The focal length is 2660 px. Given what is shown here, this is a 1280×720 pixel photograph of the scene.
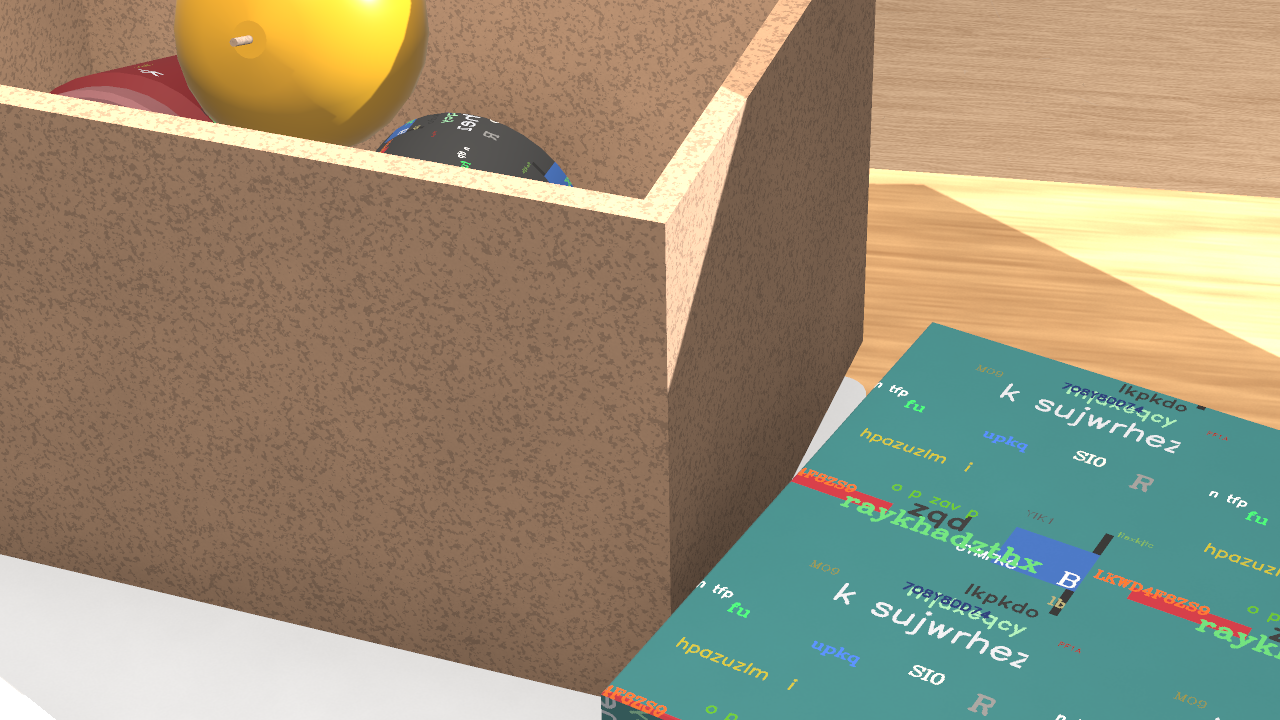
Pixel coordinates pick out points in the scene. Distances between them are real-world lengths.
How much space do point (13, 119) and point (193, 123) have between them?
5.4cm

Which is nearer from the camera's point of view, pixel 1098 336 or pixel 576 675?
pixel 576 675

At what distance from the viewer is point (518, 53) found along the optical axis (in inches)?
35.53

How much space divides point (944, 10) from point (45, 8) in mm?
1691

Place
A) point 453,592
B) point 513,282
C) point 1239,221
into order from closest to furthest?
1. point 513,282
2. point 453,592
3. point 1239,221

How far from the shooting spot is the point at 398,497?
0.768 m

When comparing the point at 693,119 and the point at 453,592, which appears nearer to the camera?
the point at 453,592

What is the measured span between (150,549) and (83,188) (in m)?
0.130

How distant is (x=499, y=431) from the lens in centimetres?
74.0

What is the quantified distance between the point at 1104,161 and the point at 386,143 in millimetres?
1494

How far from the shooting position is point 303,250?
2.389ft

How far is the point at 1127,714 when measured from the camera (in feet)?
2.293

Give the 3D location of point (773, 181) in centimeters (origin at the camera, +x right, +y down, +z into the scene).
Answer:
(3.9, -5.2, 77.5)

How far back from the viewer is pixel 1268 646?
0.719 m

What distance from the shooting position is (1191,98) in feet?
7.849

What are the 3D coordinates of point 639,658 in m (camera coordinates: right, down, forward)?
(0.000, 0.081, 0.720)

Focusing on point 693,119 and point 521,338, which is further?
point 693,119

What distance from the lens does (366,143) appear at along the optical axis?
947 millimetres

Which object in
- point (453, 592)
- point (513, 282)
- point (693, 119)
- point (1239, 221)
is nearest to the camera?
point (513, 282)

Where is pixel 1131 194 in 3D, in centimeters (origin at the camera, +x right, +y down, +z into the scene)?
(18.6, -6.3, 100.7)

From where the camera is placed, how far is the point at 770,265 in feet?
2.591

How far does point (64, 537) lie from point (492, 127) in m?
0.195

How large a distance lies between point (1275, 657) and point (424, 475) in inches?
9.49
